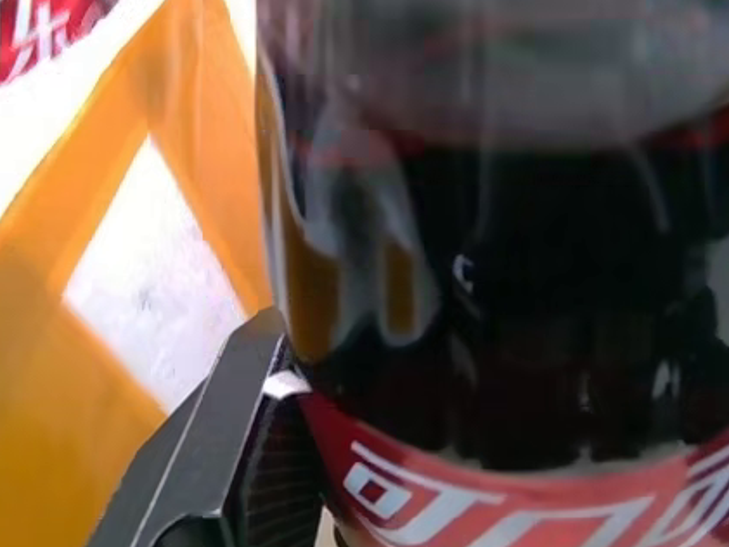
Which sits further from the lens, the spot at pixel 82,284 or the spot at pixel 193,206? The spot at pixel 193,206
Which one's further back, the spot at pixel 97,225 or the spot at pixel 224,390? The spot at pixel 97,225
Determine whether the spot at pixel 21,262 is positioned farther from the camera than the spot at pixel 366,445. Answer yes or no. Yes
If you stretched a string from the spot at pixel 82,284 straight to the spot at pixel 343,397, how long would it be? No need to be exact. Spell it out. Five centimetres
